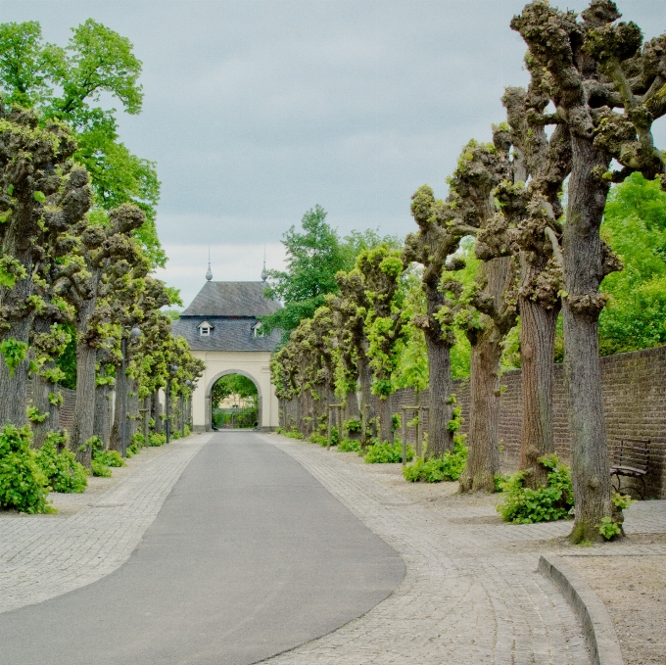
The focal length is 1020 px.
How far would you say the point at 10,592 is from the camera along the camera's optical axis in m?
8.81

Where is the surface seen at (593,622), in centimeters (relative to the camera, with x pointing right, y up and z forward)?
(165, -184, 652)

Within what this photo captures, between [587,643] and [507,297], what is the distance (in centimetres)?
1012

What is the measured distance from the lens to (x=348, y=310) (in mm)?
35500

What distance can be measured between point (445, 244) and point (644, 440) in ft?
20.8

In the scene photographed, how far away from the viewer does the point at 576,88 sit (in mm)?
11812

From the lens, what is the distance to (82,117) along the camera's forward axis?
115 feet

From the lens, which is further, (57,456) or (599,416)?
(57,456)

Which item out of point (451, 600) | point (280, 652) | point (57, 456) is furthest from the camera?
point (57, 456)

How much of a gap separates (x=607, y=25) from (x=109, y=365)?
2008 centimetres

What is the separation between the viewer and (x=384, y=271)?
31.8 meters

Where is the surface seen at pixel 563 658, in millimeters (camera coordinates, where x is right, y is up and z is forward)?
(1407, -1990, 6250)

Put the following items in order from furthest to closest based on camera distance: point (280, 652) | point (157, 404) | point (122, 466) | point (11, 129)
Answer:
1. point (157, 404)
2. point (122, 466)
3. point (11, 129)
4. point (280, 652)

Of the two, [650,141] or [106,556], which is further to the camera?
[106,556]

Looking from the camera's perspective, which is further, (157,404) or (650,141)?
(157,404)

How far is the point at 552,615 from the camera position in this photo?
762 centimetres

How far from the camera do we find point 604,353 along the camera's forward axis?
3319cm

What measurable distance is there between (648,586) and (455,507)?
339 inches

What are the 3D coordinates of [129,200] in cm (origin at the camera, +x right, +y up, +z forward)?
(-717, 467, 3616)

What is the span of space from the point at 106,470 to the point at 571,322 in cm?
1581

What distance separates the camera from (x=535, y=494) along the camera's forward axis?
14.3 m

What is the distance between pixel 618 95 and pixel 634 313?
71.8ft

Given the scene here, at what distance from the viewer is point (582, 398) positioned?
38.3 ft
